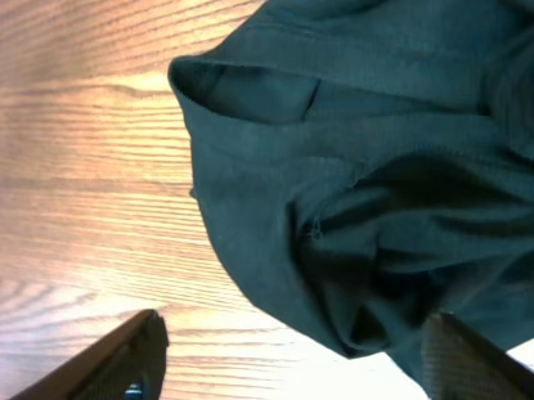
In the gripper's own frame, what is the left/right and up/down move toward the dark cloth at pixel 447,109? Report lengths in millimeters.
right by 59 / up by 29
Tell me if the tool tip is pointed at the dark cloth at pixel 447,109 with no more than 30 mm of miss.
no
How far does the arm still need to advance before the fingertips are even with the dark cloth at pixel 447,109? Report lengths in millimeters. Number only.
88
